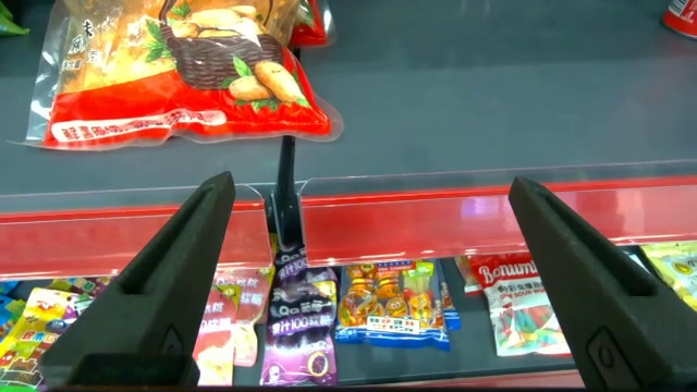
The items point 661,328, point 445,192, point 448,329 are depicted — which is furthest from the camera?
point 448,329

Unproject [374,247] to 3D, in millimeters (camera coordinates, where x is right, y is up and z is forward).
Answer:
(16, -28, 213)

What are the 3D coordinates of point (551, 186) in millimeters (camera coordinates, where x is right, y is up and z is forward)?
(115, 8, 199)

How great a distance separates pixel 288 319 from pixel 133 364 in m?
0.50

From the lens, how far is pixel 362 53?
29.6 cm

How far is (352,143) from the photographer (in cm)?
22.5

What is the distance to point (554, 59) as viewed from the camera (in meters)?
0.28

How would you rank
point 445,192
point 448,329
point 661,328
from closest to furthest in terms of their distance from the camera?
1. point 661,328
2. point 445,192
3. point 448,329

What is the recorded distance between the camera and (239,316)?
20.93 inches

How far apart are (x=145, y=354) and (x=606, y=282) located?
102 millimetres

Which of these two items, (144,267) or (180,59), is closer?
(144,267)

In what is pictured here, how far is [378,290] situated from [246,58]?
437 mm

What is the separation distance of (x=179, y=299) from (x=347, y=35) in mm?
293

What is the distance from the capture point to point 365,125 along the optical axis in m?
0.24

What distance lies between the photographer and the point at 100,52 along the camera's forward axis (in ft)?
0.74

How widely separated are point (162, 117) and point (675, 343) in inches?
9.73

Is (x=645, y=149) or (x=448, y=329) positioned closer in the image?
(x=645, y=149)

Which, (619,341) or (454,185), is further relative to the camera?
(454,185)

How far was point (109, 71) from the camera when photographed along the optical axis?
223mm

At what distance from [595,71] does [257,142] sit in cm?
25.8

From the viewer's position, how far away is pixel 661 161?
0.21 meters

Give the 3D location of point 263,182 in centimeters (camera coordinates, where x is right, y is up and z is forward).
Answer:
(-4.8, 1.0, 20.4)

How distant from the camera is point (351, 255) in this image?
0.21 metres
